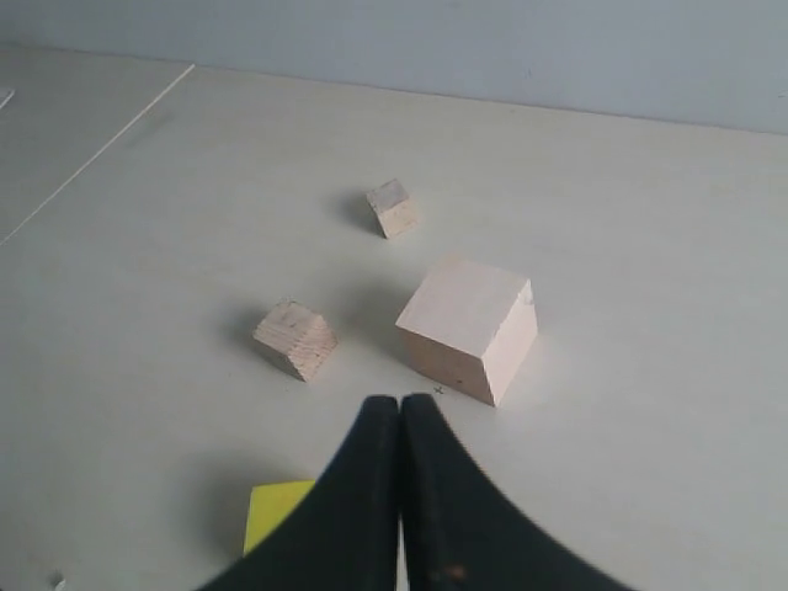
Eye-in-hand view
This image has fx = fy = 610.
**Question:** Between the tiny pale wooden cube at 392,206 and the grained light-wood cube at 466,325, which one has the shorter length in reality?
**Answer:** The tiny pale wooden cube

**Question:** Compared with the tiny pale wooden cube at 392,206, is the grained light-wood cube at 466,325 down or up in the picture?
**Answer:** Down

